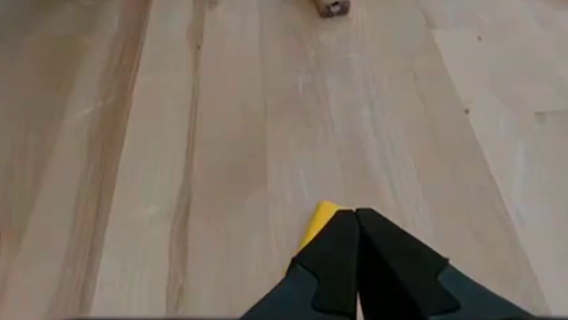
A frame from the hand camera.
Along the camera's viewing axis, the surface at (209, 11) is 37.7 cm out.
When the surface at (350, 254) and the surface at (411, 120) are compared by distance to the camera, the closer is the surface at (350, 254).
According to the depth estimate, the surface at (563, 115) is 28.8 cm from the camera.
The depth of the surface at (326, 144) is 28.5 cm.
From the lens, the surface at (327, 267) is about 7.2 cm away.
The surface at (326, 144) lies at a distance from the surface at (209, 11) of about 17.4 cm.
